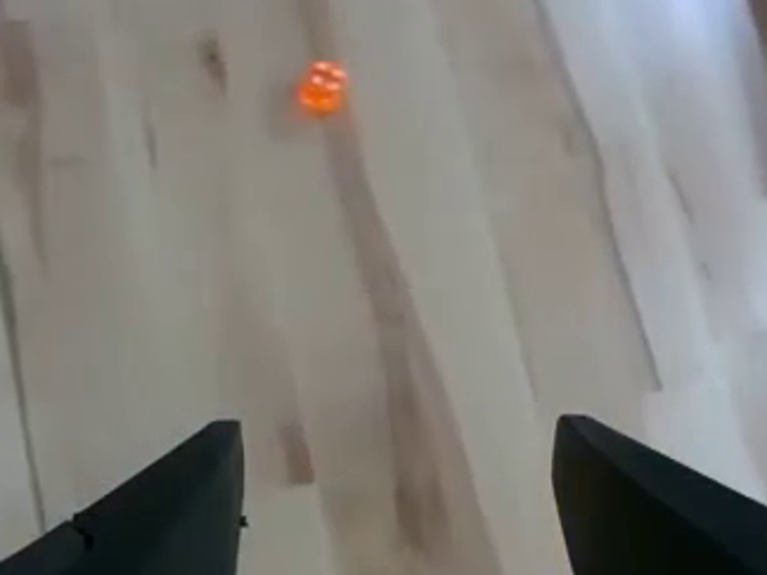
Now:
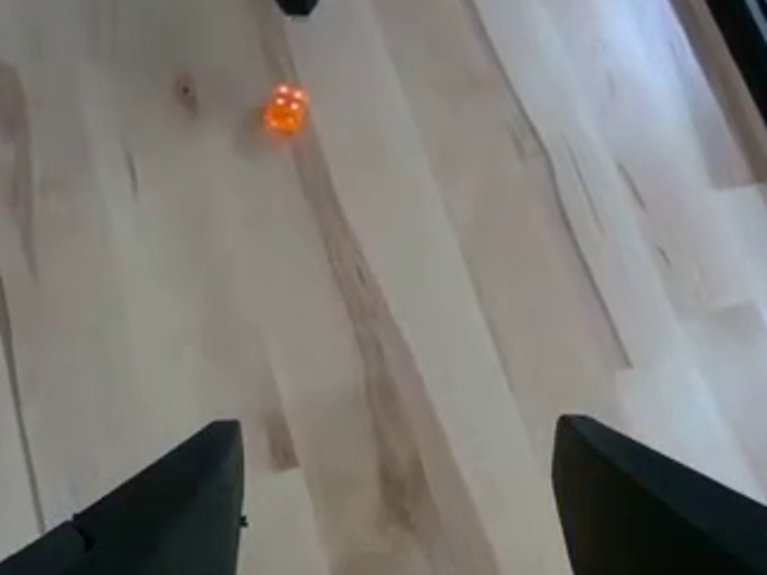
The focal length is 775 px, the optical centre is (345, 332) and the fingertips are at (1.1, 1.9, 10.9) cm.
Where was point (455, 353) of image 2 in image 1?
[482, 363]
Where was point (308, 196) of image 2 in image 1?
[340, 184]
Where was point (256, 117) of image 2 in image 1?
[290, 94]
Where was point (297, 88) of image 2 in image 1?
[336, 65]
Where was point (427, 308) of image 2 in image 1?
[456, 313]
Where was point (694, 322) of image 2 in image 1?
[730, 345]
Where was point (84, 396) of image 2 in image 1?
[91, 395]
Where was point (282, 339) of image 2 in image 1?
[303, 340]
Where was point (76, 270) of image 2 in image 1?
[88, 258]
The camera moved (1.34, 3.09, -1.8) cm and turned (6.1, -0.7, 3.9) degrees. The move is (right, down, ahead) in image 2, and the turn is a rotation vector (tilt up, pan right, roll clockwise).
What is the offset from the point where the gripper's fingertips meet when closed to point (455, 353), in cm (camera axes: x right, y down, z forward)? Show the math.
Same point in image 1: (482, 363)
Lens distortion: small
Corrected for the turn = (482, 363) rotated by (-6.1, 0.7, -3.9) degrees = (498, 437)
Shift in y = 437 − 353 = 84 px
Pixels from centre = 437 − 332 = 105 px
Depth = (focal length × move down − pixels from centre × move ahead) ÷ shift = (775 × 3.09 − 105 × (-1.8)) ÷ 84 = (2394.75 − (-189)) ÷ 84 = 2583.75 ÷ 84 = 30.8 cm
Right of the camera = (x − centre x) × depth ÷ focal length = (455 − 345) × 30.8 ÷ 775 = 4.4 cm
Down from the camera = (y − centre y) × depth ÷ focal length = (353 − 332) × 30.8 ÷ 775 = 0.8 cm
Offset = (right, down, depth) − fingertips = (4.4, 0.8, 30.8) − (1.1, 1.9, 10.9) = (3.3, -1.1, 19.9) cm
If I closed now, would that point be between the fingertips? no
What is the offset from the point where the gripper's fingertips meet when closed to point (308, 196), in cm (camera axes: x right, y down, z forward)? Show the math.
Same point in image 1: (340, 184)
Lens distortion: small
Corrected for the turn = (340, 184) rotated by (-6.1, 0.7, -3.9) degrees = (342, 268)
Shift in y = 268 − 196 = 72 px
Pixels from centre = 268 − 332 = -64 px
Depth = (focal length × move down − pixels from centre × move ahead) ÷ shift = (775 × 3.09 − (-64) × (-1.8)) ÷ 72 = (2394.75 − 115.2) ÷ 72 = 2279.55 ÷ 72 = 31.7 cm
Right of the camera = (x − centre x) × depth ÷ focal length = (308 − 345) × 31.7 ÷ 775 = -1.5 cm
Down from the camera = (y − centre y) × depth ÷ focal length = (196 − 332) × 31.7 ÷ 775 = -5.6 cm
Offset = (right, down, depth) − fingertips = (-1.5, -5.6, 31.7) − (1.1, 1.9, 10.9) = (-2.6, -7.5, 20.8) cm
If I closed now, would that point be between the fingertips? no
